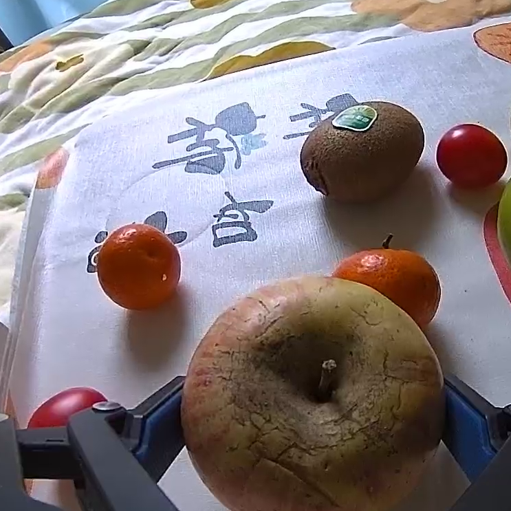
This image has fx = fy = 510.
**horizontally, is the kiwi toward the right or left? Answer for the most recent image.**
right

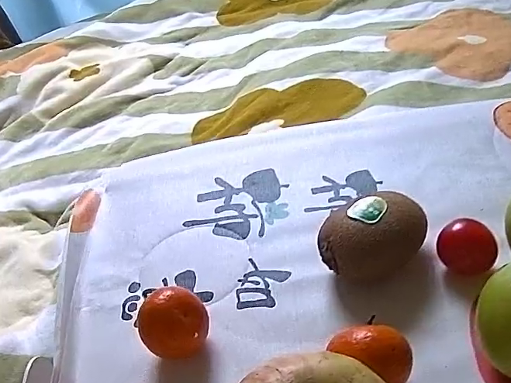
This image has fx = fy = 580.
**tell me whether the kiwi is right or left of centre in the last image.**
right

